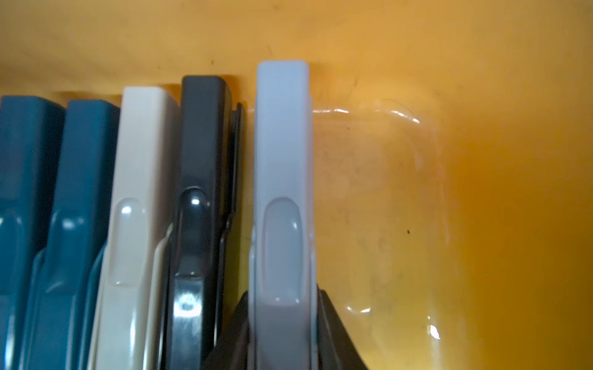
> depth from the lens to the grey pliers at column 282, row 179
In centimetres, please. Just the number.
8.7
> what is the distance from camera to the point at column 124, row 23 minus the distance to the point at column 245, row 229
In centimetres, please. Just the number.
-4.1
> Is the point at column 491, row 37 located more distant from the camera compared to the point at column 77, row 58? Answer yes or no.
No.
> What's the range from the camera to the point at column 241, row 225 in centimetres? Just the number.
12.6
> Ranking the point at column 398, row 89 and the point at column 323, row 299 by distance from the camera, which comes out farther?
point at column 398, row 89
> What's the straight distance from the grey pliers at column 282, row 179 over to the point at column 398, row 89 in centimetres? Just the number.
8.6
